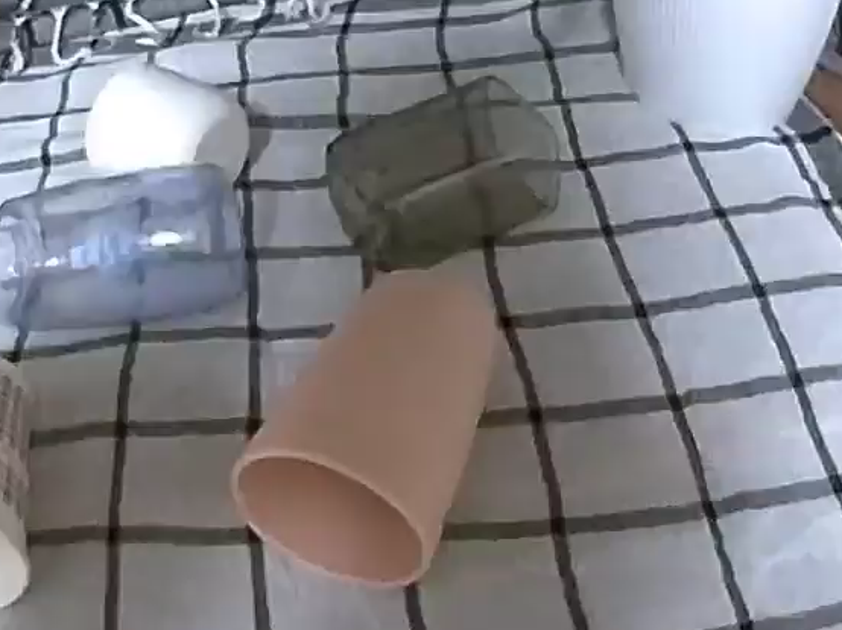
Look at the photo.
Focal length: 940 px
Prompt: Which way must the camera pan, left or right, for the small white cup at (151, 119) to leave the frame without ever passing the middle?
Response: right

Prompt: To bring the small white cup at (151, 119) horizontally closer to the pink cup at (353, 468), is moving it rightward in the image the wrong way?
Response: no

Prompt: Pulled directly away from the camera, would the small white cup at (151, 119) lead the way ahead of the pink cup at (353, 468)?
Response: yes

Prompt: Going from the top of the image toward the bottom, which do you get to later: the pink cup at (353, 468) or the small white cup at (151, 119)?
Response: the pink cup

